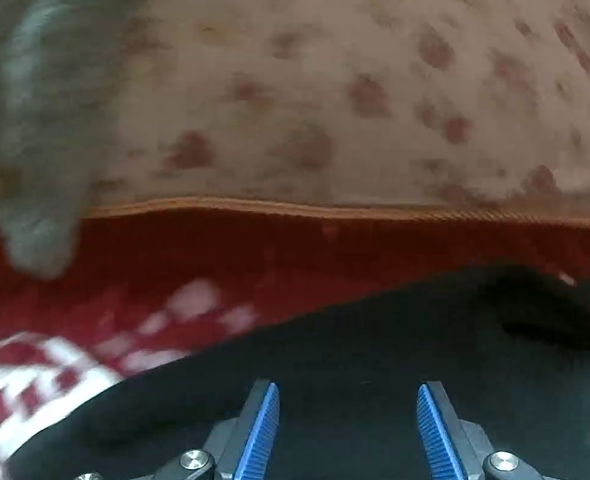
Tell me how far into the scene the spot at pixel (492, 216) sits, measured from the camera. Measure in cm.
27.2cm
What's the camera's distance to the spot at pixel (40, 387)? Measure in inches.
6.5in
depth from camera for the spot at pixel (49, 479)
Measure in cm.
12.5cm
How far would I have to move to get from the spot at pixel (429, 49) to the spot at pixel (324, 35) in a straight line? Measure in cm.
7.3cm
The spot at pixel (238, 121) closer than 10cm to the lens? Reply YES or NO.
NO
